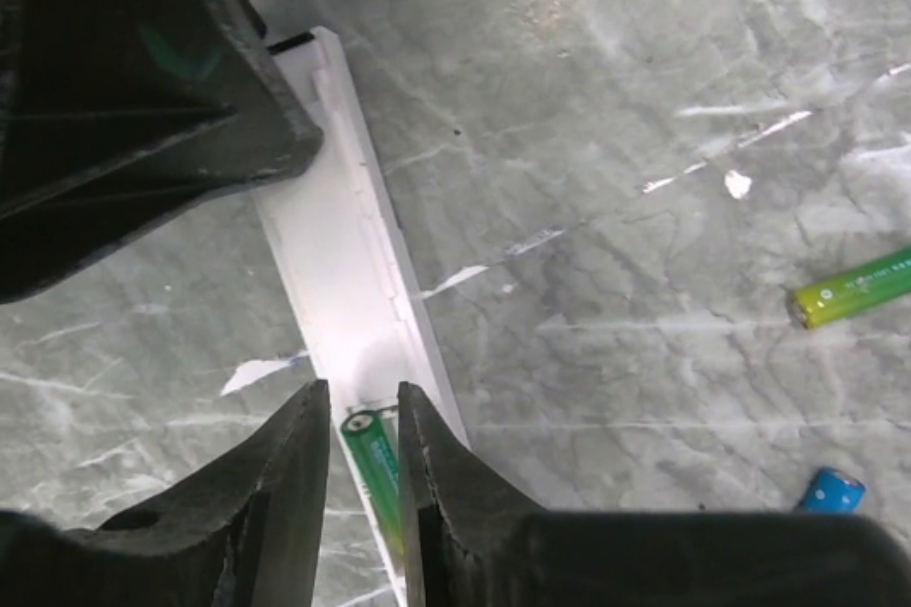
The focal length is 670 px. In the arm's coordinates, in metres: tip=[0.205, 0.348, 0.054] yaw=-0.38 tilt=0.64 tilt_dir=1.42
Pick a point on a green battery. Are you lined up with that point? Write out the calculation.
Green battery: pixel (833, 300)
Going straight down, the gripper lands at: (375, 367)
Error right in the image ≈ 0.109 m
Error up in the image ≈ 0.018 m
Image right, in the arm's axes = (cos(yaw), sin(yaw)) = (cos(-0.38), sin(-0.38)) = (0.929, -0.371)
Image up, in the arm's axes = (-sin(yaw), cos(yaw)) = (0.371, 0.929)
Move = error right × image right + error up × image up = 0.109 × (0.929, -0.371) + 0.018 × (0.371, 0.929) = (0.108, -0.024) m
Target = tip + move = (0.205, 0.348) + (0.108, -0.024) = (0.313, 0.324) m
Distance to move = √(0.108² + (-0.024)²) = 0.111 m
Lined up (within 0.02 m)? 0.111 ≥ 0.02, so no
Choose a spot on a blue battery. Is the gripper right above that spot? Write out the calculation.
Blue battery: pixel (836, 491)
Going straight down, the gripper lands at: (375, 367)
Error right in the image ≈ 0.118 m
Error up in the image ≈ -0.033 m
Image right, in the arm's axes = (cos(yaw), sin(yaw)) = (cos(-0.38), sin(-0.38)) = (0.929, -0.371)
Image up, in the arm's axes = (-sin(yaw), cos(yaw)) = (0.371, 0.929)
Move = error right × image right + error up × image up = 0.118 × (0.929, -0.371) + (-0.033) × (0.371, 0.929) = (0.097, -0.074) m
Target = tip + move = (0.205, 0.348) + (0.097, -0.074) = (0.302, 0.274) m
Distance to move = √(0.097² + (-0.074)²) = 0.122 m
Lined up (within 0.02 m)? 0.122 ≥ 0.02, so no
